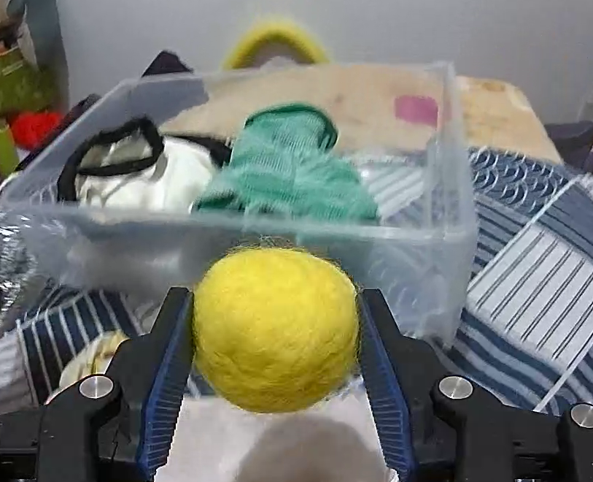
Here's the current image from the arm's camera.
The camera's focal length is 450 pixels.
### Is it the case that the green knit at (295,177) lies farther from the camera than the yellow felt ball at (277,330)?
Yes.

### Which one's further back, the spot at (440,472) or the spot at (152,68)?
spot at (152,68)

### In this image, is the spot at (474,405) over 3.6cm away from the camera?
Yes.

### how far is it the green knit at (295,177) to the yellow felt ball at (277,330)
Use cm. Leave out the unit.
11.8

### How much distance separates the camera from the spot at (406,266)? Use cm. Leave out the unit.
17.6

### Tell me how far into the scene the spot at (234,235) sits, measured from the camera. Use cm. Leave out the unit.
18.7

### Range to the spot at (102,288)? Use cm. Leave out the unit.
25.8

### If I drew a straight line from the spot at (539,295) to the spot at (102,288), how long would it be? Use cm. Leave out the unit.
24.9

